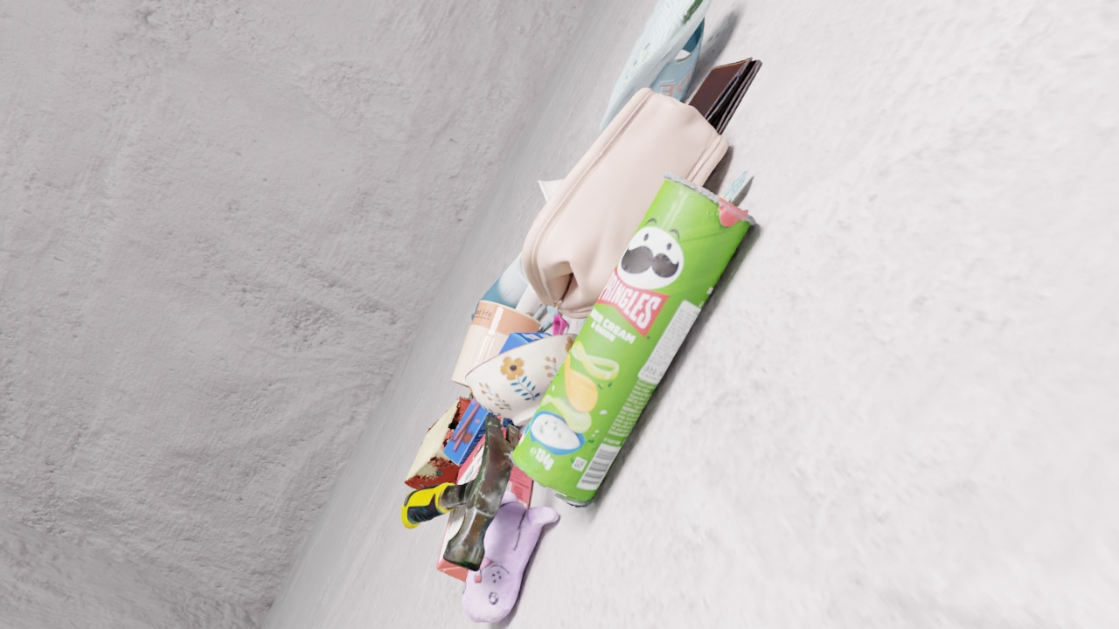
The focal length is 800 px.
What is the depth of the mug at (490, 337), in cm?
101.0
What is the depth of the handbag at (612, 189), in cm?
73.2
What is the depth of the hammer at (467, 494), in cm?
76.4
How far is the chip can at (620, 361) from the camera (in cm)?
57.0
